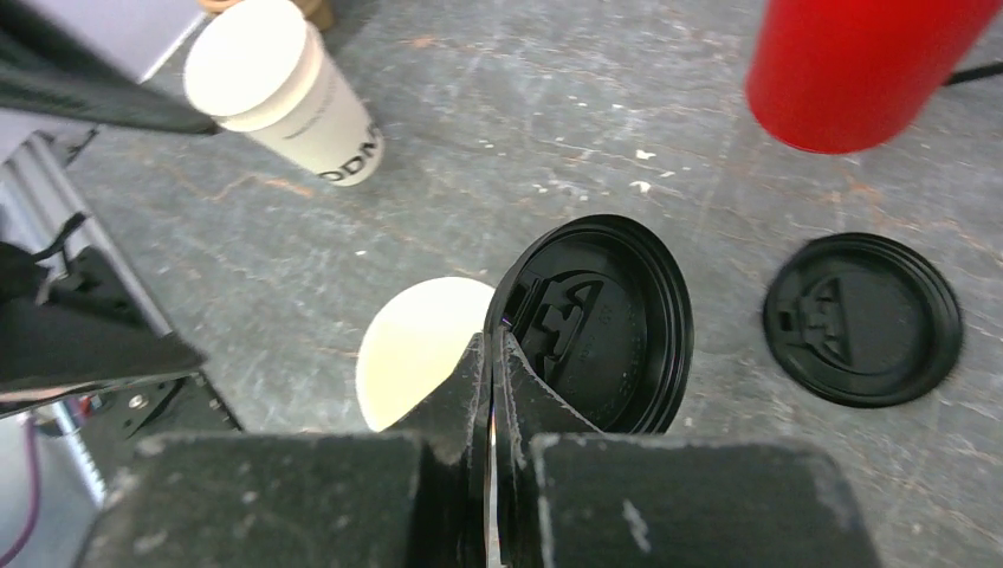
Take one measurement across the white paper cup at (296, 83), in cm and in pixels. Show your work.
Real size ≈ 8.0 cm
Endpoints: (265, 146), (320, 37)
Apparent size = √((320 − 265)² + (146 − 37)²) = 122 px
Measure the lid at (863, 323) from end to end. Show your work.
Real size ≈ 9.3 cm
Endpoints: (815, 393), (913, 251)
Apparent size = √((913 − 815)² + (393 − 251)²) = 173 px
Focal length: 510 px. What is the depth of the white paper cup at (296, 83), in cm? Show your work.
Distance from the camera = focal length × real size / apparent size = 510 × 8.0 / 122 = 33.4 cm
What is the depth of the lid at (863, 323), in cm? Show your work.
Distance from the camera = focal length × real size / apparent size = 510 × 9.3 / 173 = 27.4 cm
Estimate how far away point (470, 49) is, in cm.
43.4
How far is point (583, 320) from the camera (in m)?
0.179
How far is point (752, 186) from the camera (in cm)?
33.4
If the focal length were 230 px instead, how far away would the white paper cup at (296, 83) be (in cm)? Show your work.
Distance from the camera = focal length × real size / apparent size = 230 × 8.0 / 122 = 15.1 cm
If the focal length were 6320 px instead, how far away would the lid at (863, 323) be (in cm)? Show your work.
Distance from the camera = focal length × real size / apparent size = 6320 × 9.3 / 173 = 339.7 cm
